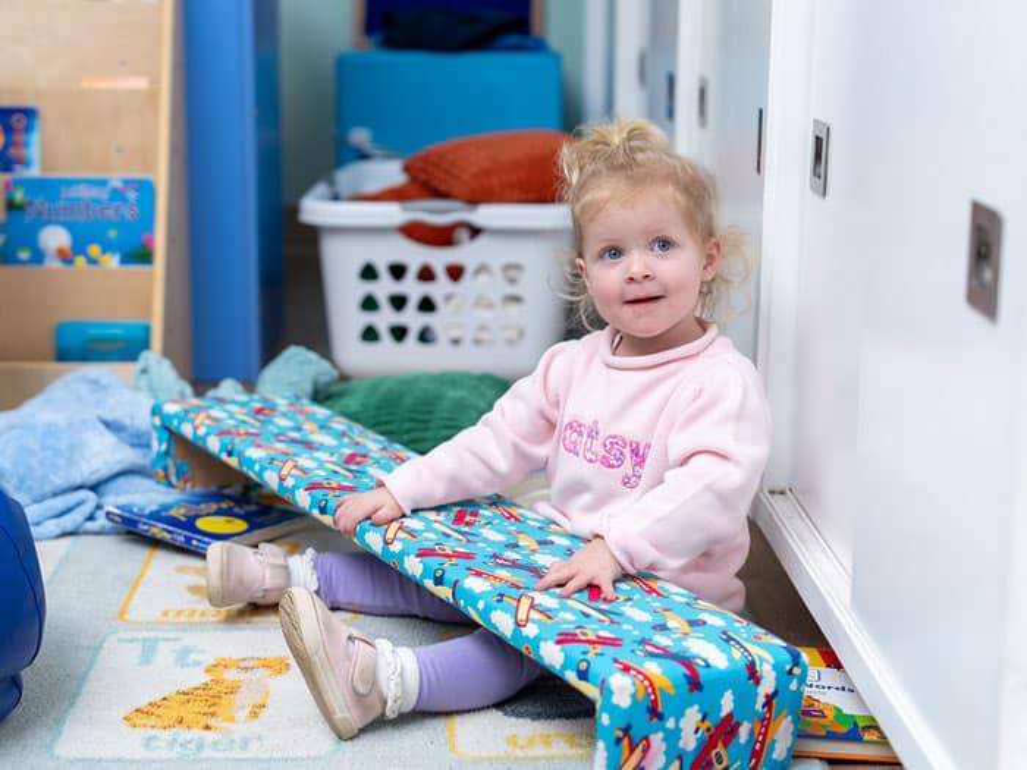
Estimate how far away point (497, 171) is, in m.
2.412
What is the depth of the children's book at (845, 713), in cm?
122.1
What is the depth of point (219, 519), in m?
1.702
